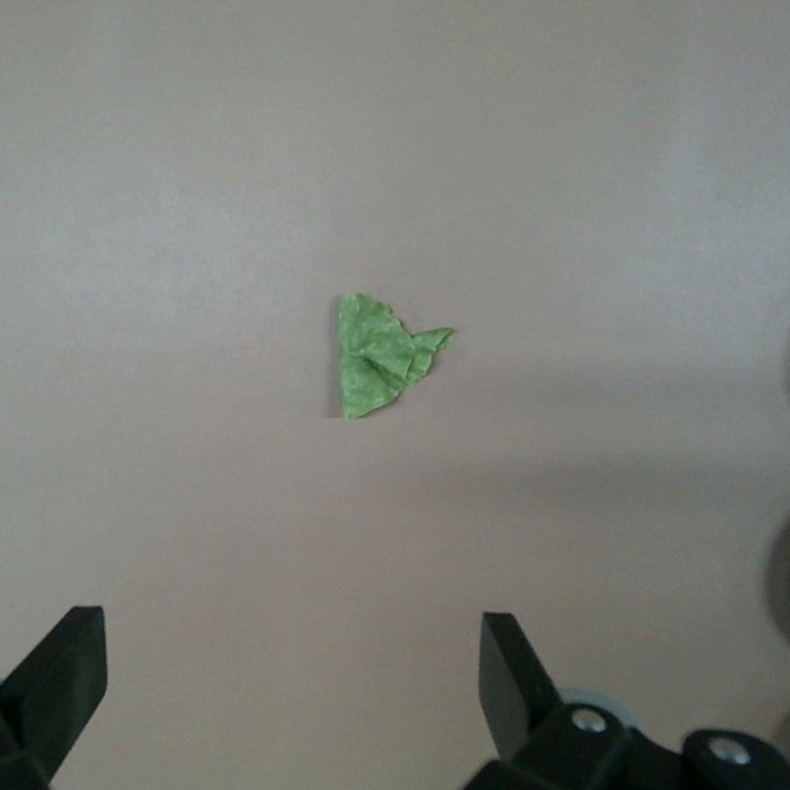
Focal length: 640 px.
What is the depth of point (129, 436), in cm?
62.0
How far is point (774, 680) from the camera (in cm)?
60.8
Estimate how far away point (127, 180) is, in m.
0.589
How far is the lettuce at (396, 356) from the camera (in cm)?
58.7
